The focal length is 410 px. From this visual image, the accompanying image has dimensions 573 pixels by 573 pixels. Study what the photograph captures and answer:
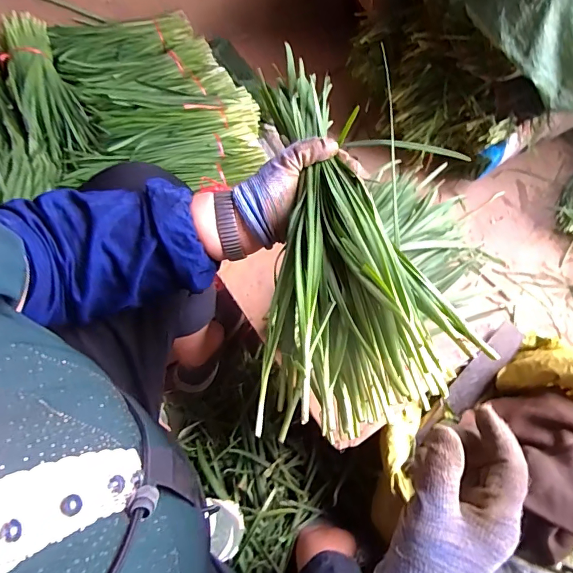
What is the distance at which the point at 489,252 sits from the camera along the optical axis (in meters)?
1.007

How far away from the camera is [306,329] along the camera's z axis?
33.6 cm

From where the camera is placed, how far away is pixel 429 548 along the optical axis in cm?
25.3

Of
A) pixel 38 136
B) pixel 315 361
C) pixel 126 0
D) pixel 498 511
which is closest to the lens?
pixel 498 511

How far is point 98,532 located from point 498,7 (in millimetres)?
1054

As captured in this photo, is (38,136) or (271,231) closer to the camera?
(271,231)

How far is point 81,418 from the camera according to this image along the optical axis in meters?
0.297

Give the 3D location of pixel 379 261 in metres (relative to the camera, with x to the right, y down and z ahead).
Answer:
(0.080, -0.021, 0.338)

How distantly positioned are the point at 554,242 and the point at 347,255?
932 millimetres

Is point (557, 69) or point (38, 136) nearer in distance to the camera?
point (557, 69)

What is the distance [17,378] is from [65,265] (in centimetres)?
15.4

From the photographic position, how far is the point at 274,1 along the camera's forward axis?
1312 millimetres

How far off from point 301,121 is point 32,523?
0.416 m

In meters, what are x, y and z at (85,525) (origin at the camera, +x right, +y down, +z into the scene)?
(-0.113, 0.138, 0.258)

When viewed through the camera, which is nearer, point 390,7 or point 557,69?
point 557,69

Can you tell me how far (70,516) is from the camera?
25.5 centimetres

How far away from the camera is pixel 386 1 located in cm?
104.2

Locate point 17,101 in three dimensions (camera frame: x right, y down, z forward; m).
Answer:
(-0.574, -0.407, 1.009)

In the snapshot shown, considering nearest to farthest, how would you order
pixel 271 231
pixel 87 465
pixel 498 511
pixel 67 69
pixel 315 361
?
pixel 498 511
pixel 87 465
pixel 315 361
pixel 271 231
pixel 67 69

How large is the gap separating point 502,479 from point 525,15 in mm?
915

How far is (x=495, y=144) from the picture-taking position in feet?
3.184

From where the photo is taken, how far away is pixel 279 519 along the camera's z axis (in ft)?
2.371

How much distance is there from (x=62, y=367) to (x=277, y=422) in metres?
0.553
